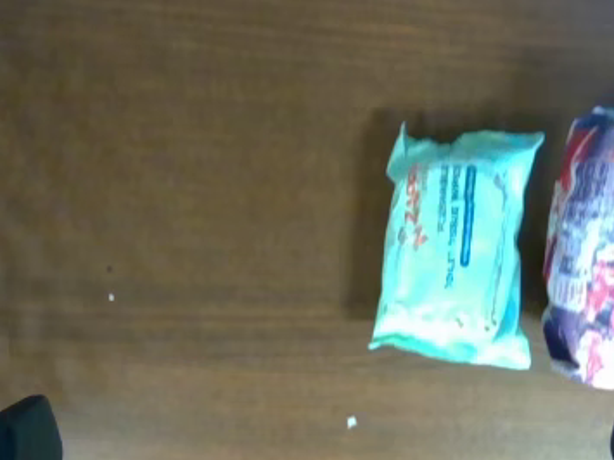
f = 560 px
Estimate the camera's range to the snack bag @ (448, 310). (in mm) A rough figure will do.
280

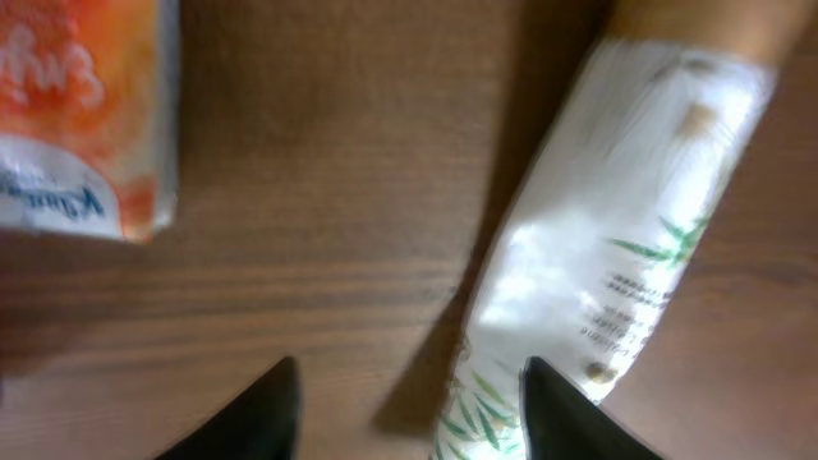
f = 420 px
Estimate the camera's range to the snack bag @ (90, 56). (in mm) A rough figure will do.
89

